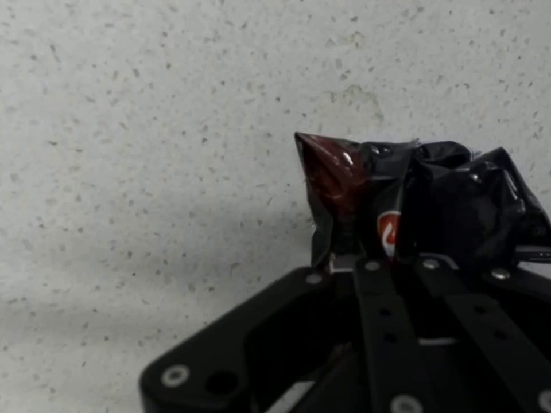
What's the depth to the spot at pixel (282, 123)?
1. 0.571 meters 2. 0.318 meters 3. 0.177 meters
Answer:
3
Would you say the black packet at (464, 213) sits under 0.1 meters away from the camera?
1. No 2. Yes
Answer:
1
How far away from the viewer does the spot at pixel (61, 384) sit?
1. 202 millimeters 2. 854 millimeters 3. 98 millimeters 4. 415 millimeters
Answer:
1
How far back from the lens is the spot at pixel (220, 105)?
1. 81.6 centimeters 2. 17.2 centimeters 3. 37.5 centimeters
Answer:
2
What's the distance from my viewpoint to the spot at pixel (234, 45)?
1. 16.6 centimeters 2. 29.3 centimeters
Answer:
1
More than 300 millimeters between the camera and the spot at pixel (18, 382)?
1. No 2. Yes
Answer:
1
